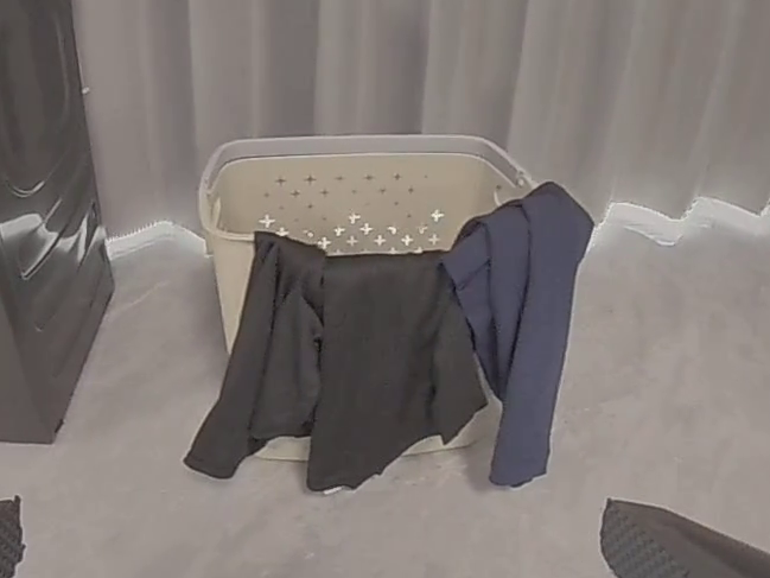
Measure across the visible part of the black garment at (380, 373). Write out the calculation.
Physical size ≈ 27.1 cm
Endpoints: (232, 353), (483, 388)
Size in the image = √((483 − 232)² + (388 − 353)²) = 253 px
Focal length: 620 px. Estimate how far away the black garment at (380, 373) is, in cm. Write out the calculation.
Distance from the camera = focal length × physical size ÷ size in the image = 620 × 27.1 ÷ 253 = 66.4 cm
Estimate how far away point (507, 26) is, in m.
1.109
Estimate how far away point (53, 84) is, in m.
0.821
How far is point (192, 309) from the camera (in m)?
1.093
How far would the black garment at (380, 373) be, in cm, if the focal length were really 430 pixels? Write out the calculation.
Distance from the camera = focal length × physical size ÷ size in the image = 430 × 27.1 ÷ 253 = 46.1 cm
